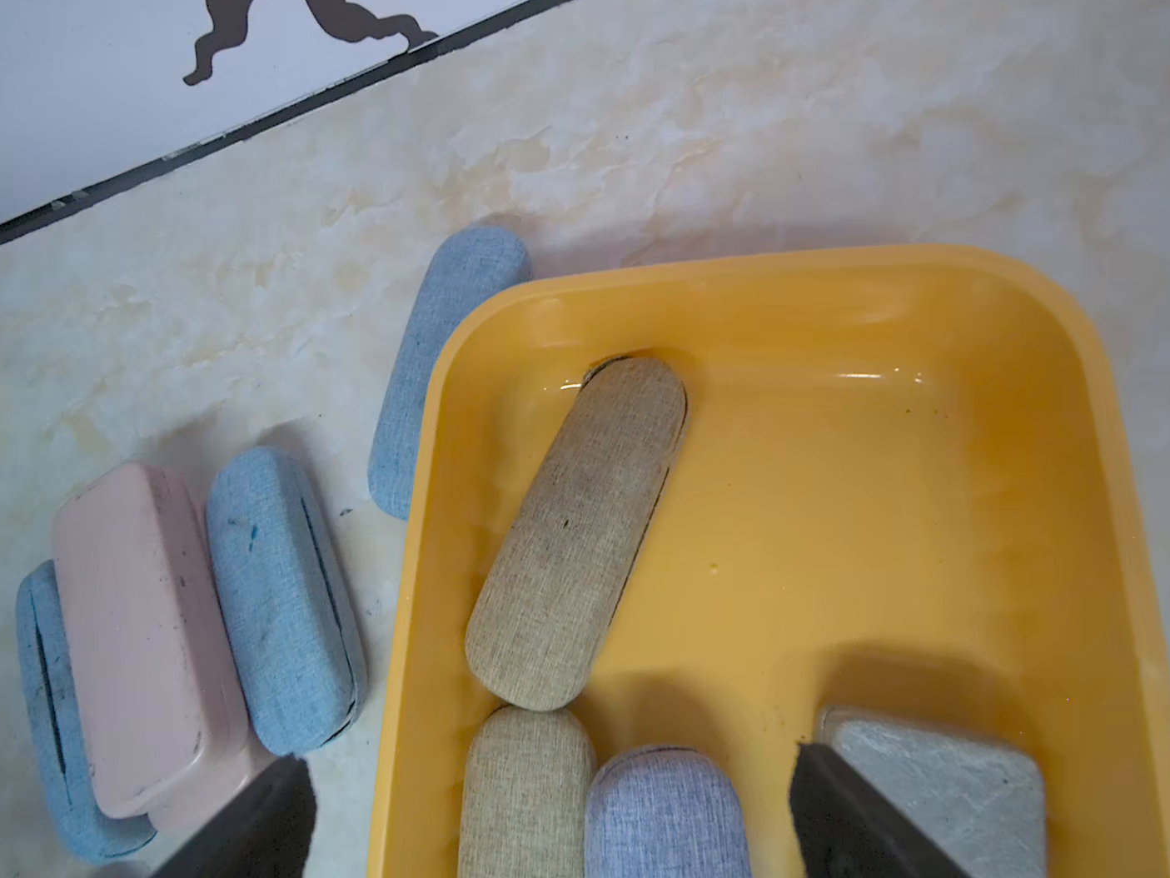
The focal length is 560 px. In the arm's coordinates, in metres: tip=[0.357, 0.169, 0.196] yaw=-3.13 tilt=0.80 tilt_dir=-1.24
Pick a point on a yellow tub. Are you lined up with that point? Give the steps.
Yellow tub: pixel (892, 556)
Going straight down, the gripper lands at: (676, 704)
Error right in the image ≈ 0.098 m
Error up in the image ≈ 0.061 m
Image right, in the arm's axes = (cos(yaw), sin(yaw)) = (cos(-3.13), sin(-3.13)) = (-1.000, -0.012)
Image up, in the arm's axes = (-sin(yaw), cos(yaw)) = (0.012, -1.000)
Move = error right × image right + error up × image up = 0.098 × (-1.000, -0.012) + 0.061 × (0.012, -1.000) = (-0.097, -0.062) m
Goal = tip + move = (0.357, 0.169) + (-0.097, -0.062) = (0.260, 0.107) m
Distance to move = √((-0.097)² + (-0.062)²) = 0.115 m
Lined up (within 0.02 m)? 0.115 ≥ 0.02, so no
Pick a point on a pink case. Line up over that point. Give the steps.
Pink case: pixel (176, 753)
Going straight down, the gripper lands at: (676, 704)
Error right in the image ≈ -0.227 m
Error up in the image ≈ -0.024 m
Image right, in the arm's axes = (cos(yaw), sin(yaw)) = (cos(-3.13), sin(-3.13)) = (-1.000, -0.012)
Image up, in the arm's axes = (-sin(yaw), cos(yaw)) = (0.012, -1.000)
Move = error right × image right + error up × image up = -0.227 × (-1.000, -0.012) + (-0.024) × (0.012, -1.000) = (0.227, 0.027) m
Goal = tip + move = (0.357, 0.169) + (0.227, 0.027) = (0.584, 0.196) m
Distance to move = √(0.227² + 0.027²) = 0.229 m
Lined up to begin with (within 0.02 m)? 0.229 ≥ 0.02, so no
